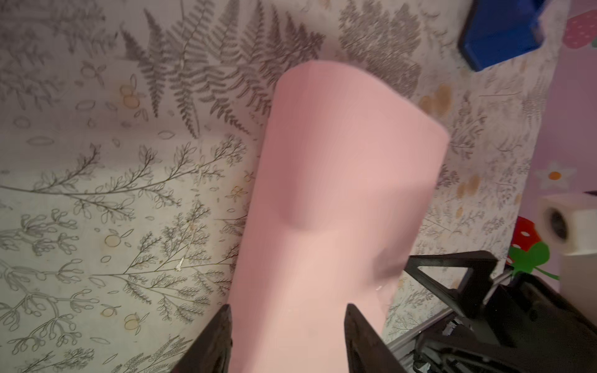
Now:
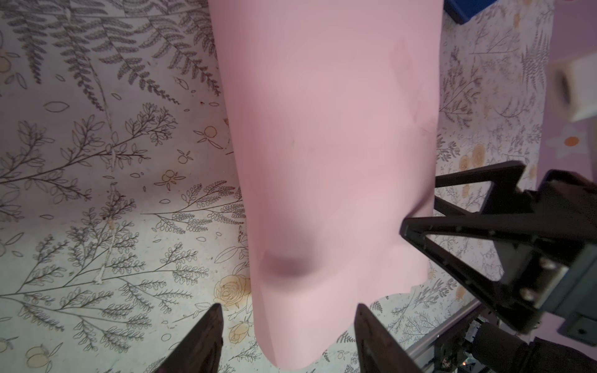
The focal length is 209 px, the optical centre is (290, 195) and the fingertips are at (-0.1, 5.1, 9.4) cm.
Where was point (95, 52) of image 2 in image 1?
[197, 93]
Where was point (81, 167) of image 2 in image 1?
[177, 181]
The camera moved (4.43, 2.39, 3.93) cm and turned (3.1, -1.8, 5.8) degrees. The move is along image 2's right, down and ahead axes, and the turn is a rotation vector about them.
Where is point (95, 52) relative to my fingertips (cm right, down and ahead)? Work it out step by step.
In image 1: (197, 93)
Lens distortion: small
With the camera's turn undone = (197, 93) rotated by (-3.1, 1.8, -5.8) degrees = (198, 117)
Parallax in x = 198 - 95 = 103 px
Pixels from centre = 198 - 290 = -92 px
Depth = (focal length · move right - pixels from centre · move ahead) / parallax = (209 · 4.43 - (-92) · 3.93) / 103 = (925.87 - (-361.56)) / 103 = 1287.43 / 103 = 12.5 cm
Right of the camera ≈ -11.6 cm
Down from the camera ≈ -8.1 cm
Offset = (right, down, depth) - fingertips = (-11.6, -8.1, 12.5) - (-0.1, 5.1, 9.4) = (-11.5, -13.2, 3.1) cm
If I closed now, would that point be between the fingertips? no
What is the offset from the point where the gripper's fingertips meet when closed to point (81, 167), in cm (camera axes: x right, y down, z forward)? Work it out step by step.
In image 1: (177, 181)
Lens distortion: small
With the camera's turn undone = (177, 181) rotated by (-3.1, 1.8, -5.8) degrees = (185, 203)
Parallax in x = 185 - 81 = 104 px
Pixels from centre = 185 - 290 = -105 px
Depth = (focal length · move right - pixels from centre · move ahead) / parallax = (209 · 4.43 - (-105) · 3.93) / 104 = (925.87 - (-412.65)) / 104 = 1338.52 / 104 = 12.9 cm
Right of the camera = (x - centre x) · depth / focal length = (81 - 290) · 12.9 / 209 = -12.9 cm
Down from the camera = (y - centre y) · depth / focal length = (167 - 195) · 12.9 / 209 = -1.7 cm
Offset = (right, down, depth) - fingertips = (-12.9, -1.7, 12.9) - (-0.1, 5.1, 9.4) = (-12.8, -6.8, 3.5) cm
If I closed now, would that point be between the fingertips? no
